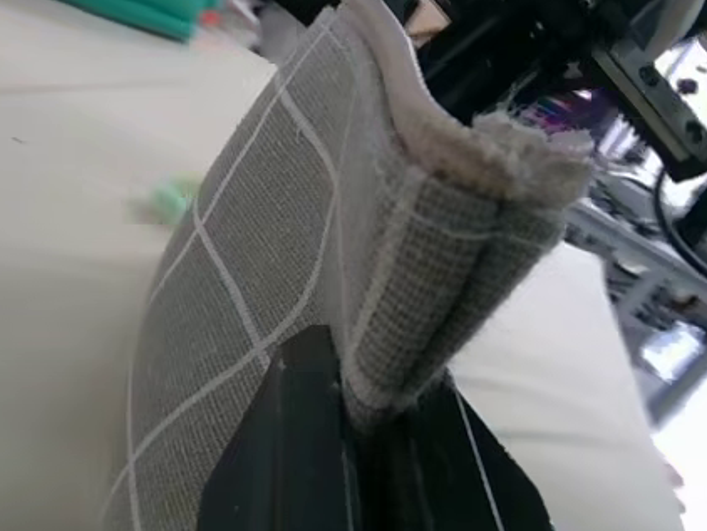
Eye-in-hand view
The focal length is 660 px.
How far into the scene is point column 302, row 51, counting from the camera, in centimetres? 14 centimeters.
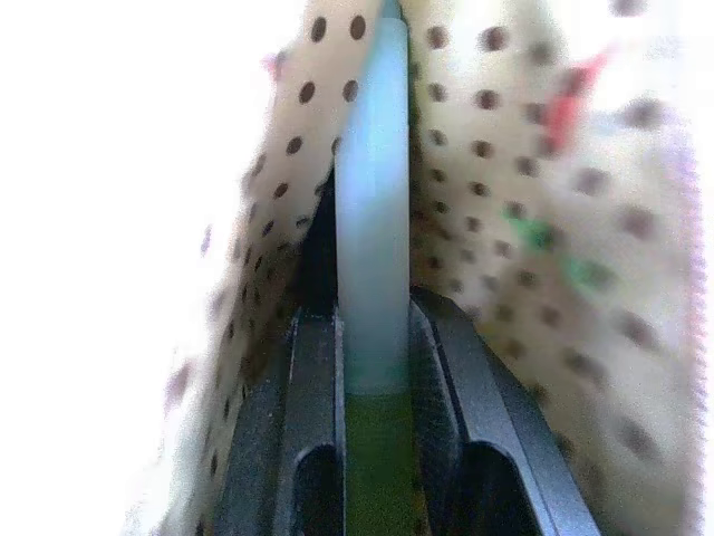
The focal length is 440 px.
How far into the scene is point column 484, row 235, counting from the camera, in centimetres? 9 centimeters.
